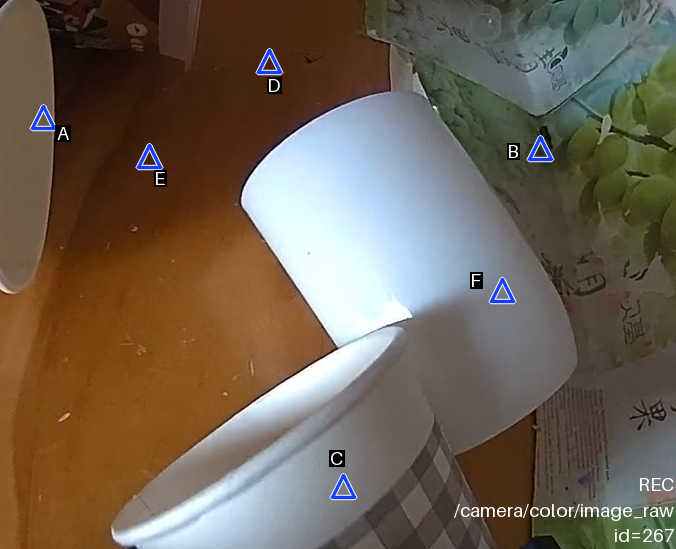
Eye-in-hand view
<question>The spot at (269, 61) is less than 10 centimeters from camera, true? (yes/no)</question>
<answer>No.</answer>
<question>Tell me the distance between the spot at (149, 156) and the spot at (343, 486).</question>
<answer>distance from the spot at (149, 156) to the spot at (343, 486) is roughly 13.3 centimeters</answer>
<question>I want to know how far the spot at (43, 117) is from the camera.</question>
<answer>The range from the camera to the spot at (43, 117) is 12.1 centimeters.</answer>
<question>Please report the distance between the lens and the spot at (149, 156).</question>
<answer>From the lens, the spot at (149, 156) is about 16.5 centimeters away.</answer>
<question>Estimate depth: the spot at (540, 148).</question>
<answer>Relative to the camera, the spot at (540, 148) sits at a depth of 26.6 centimeters.</answer>
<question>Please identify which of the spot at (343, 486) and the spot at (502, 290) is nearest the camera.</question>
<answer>For the spot at (343, 486) versus the spot at (502, 290), closer to the camera is the spot at (343, 486).</answer>
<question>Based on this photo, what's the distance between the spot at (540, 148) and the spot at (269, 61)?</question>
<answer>Measured in 3D, the distance from the spot at (540, 148) to the spot at (269, 61) is 14.5 centimeters.</answer>
